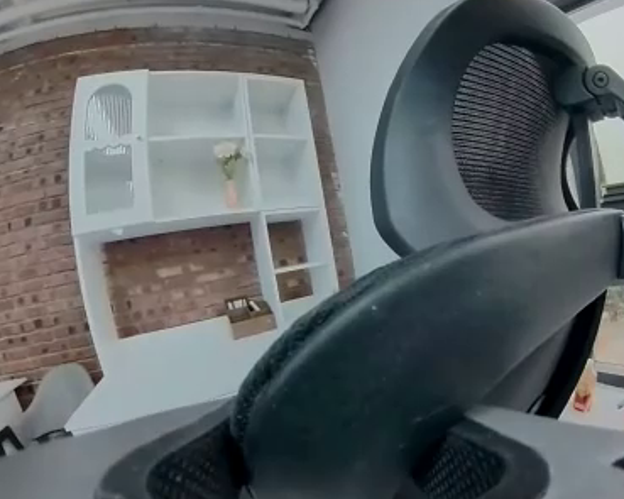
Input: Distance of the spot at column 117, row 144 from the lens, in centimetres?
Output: 82.4 cm
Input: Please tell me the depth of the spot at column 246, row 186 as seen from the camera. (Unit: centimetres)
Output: 105.9 cm
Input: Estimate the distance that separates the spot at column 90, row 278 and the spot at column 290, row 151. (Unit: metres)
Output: 1.053 m
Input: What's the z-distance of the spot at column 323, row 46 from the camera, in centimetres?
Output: 150.2 cm
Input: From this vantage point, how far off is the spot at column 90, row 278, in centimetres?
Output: 82.7 cm
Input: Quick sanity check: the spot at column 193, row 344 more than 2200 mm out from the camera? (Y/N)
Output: N
